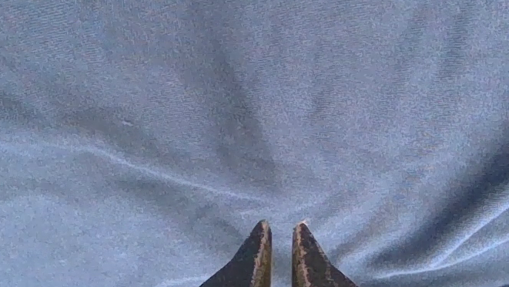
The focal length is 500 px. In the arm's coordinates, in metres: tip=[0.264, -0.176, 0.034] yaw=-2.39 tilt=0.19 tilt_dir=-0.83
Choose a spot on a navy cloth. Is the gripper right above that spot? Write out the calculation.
Navy cloth: at (269, 59)
Going straight down, the gripper lands at: (281, 174)
Offset right in the image ≈ -0.004 m
Offset up in the image ≈ 0.044 m
Image right, in the arm's axes = (cos(yaw), sin(yaw)) = (cos(-2.39), sin(-2.39)) = (-0.731, -0.683)
Image up, in the arm's axes = (-sin(yaw), cos(yaw)) = (0.683, -0.731)
Move = offset right × image right + offset up × image up = -0.004 × (-0.731, -0.683) + 0.044 × (0.683, -0.731) = (0.033, -0.029) m
Target = tip + move = (0.264, -0.176) + (0.033, -0.029) = (0.297, -0.205) m
Distance to move = √(0.033² + (-0.029)²) = 0.044 m
Lined up (within 0.02 m)? 0.044 ≥ 0.02, so no
